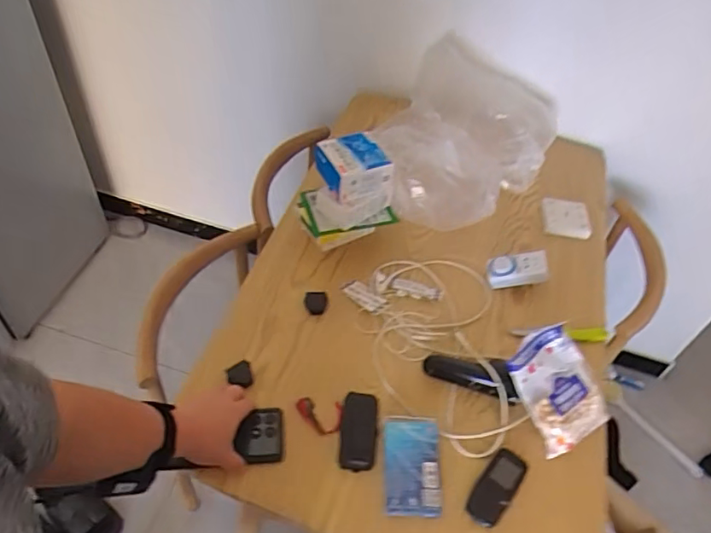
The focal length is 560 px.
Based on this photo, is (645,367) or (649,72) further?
(645,367)

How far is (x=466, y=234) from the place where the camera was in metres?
1.032

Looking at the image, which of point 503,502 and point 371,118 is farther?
point 371,118

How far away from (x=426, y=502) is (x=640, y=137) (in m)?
0.953

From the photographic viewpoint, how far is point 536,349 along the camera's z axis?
0.763m

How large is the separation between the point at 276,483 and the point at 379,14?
0.782 meters

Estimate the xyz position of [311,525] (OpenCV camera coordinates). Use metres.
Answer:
(-0.055, 0.319, 0.682)

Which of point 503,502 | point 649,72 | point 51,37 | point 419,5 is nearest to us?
point 503,502

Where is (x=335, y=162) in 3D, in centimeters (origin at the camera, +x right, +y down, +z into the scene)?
(-3.1, -16.2, 87.5)

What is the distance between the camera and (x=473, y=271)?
3.157ft

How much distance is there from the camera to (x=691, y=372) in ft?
5.651

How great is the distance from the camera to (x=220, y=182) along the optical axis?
1572 mm

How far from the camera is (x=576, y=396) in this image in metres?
0.764

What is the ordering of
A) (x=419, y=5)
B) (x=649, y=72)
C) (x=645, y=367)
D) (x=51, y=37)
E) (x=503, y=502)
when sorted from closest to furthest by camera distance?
(x=503, y=502)
(x=419, y=5)
(x=649, y=72)
(x=51, y=37)
(x=645, y=367)

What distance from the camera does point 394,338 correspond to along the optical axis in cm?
86.3

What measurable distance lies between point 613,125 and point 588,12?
34.5 centimetres

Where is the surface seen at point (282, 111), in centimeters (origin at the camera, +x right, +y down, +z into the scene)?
(-15.5, -32.8, 118.6)

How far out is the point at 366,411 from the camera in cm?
77.6

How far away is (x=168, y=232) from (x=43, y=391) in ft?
5.136

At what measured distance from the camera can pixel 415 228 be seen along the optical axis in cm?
103.4

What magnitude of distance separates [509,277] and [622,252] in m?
0.450

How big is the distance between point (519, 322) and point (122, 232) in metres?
1.431
